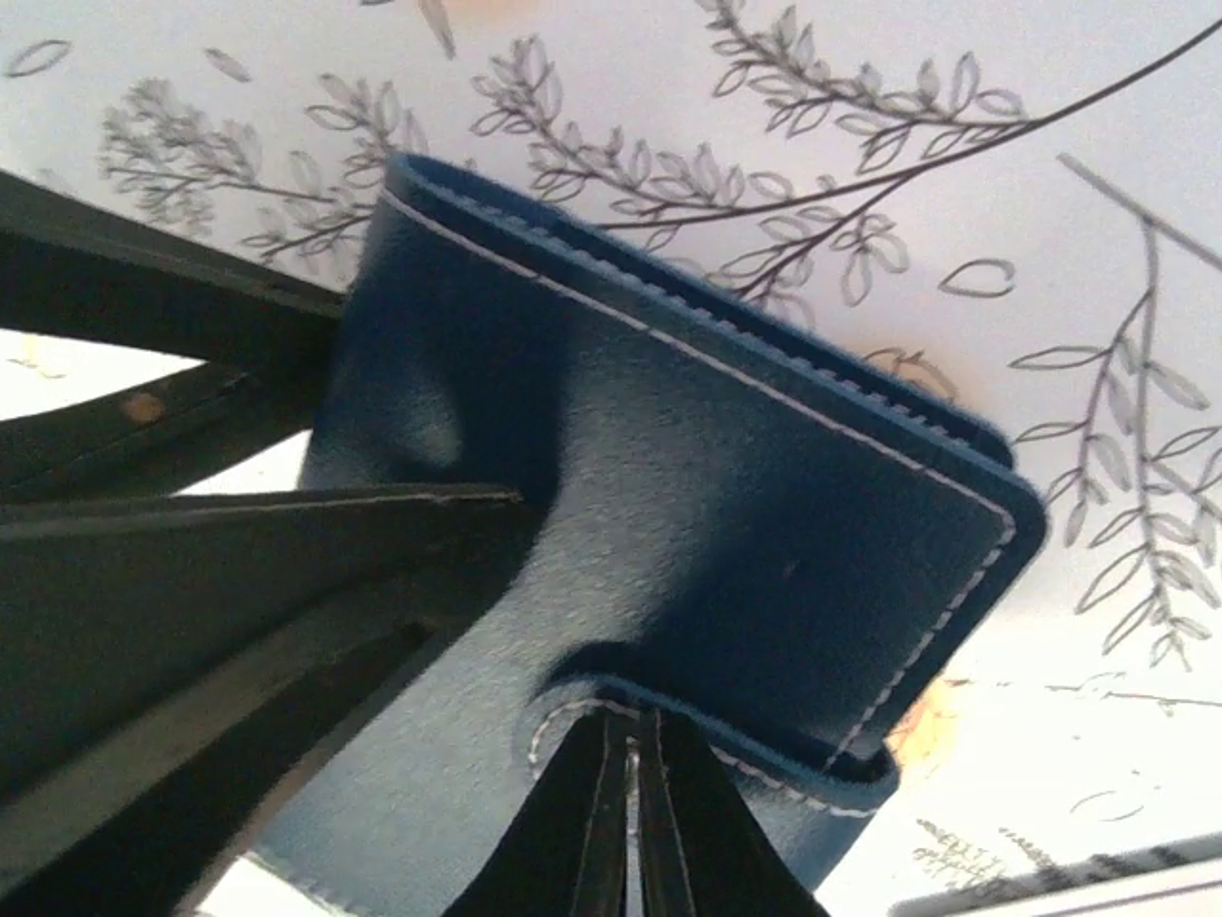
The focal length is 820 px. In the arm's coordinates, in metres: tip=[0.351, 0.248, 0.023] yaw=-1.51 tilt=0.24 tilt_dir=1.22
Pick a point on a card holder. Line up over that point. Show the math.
Card holder: at (795, 516)
Spot straight below the gripper: (677, 664)
Offset right in the image ≈ 0.016 m
Offset up in the image ≈ 0.031 m
Image right, in the arm's axes = (cos(yaw), sin(yaw)) = (cos(-1.51), sin(-1.51)) = (0.061, -0.998)
Image up, in the arm's axes = (-sin(yaw), cos(yaw)) = (0.998, 0.061)
Move = offset right * image right + offset up * image up = 0.016 * (0.061, -0.998) + 0.031 * (0.998, 0.061) = (0.032, -0.014) m
New position = tip + move = (0.351, 0.248) + (0.032, -0.014) = (0.383, 0.234) m
Distance to move = sqrt(0.032^2 + (-0.014)^2) = 0.035 m
Lined up to begin with (within 0.02 m)? 0.035 >= 0.02, so no
